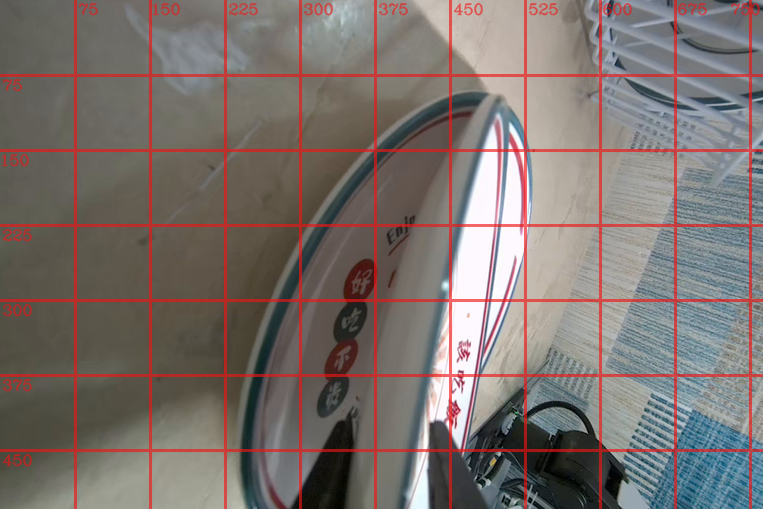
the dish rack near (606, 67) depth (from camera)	0.256 m
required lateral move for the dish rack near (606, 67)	Right
